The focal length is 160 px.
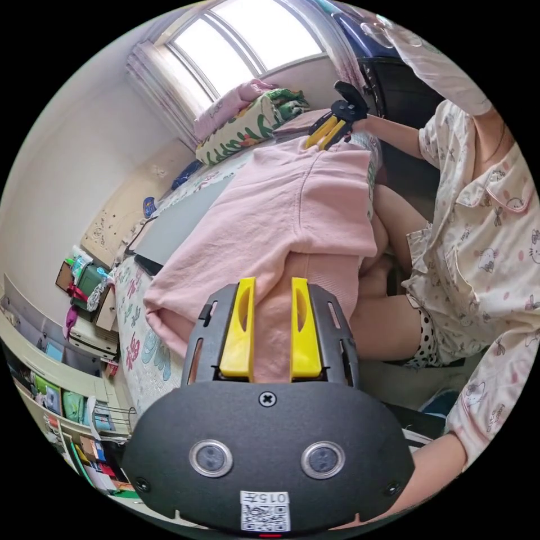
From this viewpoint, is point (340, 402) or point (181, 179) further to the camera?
point (181, 179)

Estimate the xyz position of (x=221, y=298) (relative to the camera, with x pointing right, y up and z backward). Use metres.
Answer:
(-0.033, -0.015, -0.096)

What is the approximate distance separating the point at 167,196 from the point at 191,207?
1477mm

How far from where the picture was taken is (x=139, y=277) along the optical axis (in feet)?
1.780

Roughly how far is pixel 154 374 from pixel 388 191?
75.1 cm

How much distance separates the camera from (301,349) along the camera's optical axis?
0.070 metres

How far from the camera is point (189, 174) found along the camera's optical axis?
144.6 centimetres

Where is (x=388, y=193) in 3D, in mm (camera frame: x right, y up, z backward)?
(351, 247, -369)

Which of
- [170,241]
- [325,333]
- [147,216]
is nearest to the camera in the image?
[325,333]

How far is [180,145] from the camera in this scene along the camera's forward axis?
150.0cm

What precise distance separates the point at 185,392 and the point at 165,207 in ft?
4.937

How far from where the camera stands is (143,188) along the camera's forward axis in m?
1.337

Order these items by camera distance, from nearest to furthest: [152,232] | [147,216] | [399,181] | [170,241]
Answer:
[170,241] < [399,181] < [152,232] < [147,216]

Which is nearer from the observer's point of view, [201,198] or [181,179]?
[201,198]

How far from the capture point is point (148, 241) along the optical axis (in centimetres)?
72.4

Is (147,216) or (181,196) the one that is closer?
(181,196)

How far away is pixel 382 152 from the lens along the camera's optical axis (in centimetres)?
54.8

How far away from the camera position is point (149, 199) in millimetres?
1394

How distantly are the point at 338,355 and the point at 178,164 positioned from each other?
248.8 cm

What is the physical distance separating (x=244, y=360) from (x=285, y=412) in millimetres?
30

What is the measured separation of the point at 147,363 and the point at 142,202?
2.001 m

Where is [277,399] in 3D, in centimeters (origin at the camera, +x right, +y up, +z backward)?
(0.1, -4.3, -4.5)

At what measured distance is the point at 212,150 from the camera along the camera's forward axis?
3.177 ft
